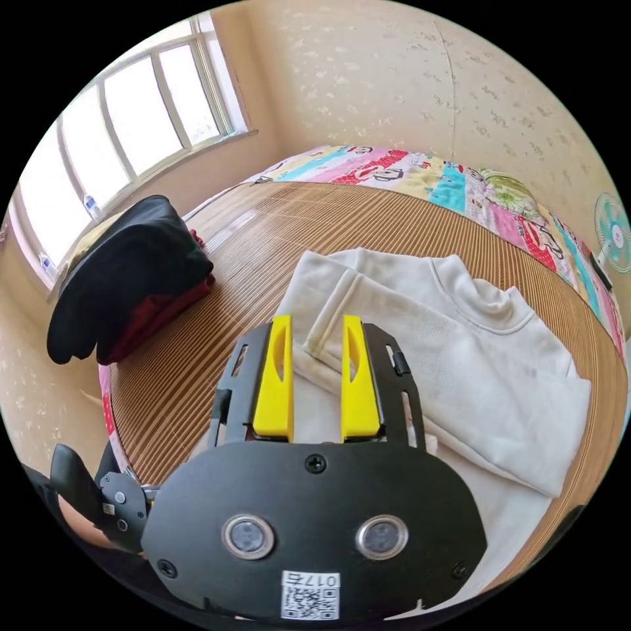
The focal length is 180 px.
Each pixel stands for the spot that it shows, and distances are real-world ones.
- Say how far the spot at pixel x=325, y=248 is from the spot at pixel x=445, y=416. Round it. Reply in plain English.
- Straight-line distance, the spot at pixel x=325, y=248 to the spot at pixel x=445, y=416: 30 centimetres.
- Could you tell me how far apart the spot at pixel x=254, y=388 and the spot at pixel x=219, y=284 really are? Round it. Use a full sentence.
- Going straight from the spot at pixel x=254, y=388 to the spot at pixel x=219, y=284 covers 30 centimetres.
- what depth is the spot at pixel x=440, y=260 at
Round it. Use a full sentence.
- The spot at pixel x=440, y=260 has a depth from the camera of 23 centimetres.
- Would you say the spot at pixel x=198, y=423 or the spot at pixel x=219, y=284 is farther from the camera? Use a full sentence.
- Between the spot at pixel x=198, y=423 and the spot at pixel x=219, y=284, the greater distance from the camera belongs to the spot at pixel x=219, y=284.
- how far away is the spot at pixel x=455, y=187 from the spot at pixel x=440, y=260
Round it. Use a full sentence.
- The real-world distance between the spot at pixel x=440, y=260 and the spot at pixel x=455, y=187 is approximately 57 centimetres.
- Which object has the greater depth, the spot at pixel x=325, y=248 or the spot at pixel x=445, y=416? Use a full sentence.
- Of the two, the spot at pixel x=325, y=248 and the spot at pixel x=445, y=416, the farther is the spot at pixel x=325, y=248.
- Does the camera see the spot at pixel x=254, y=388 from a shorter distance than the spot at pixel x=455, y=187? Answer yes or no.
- yes
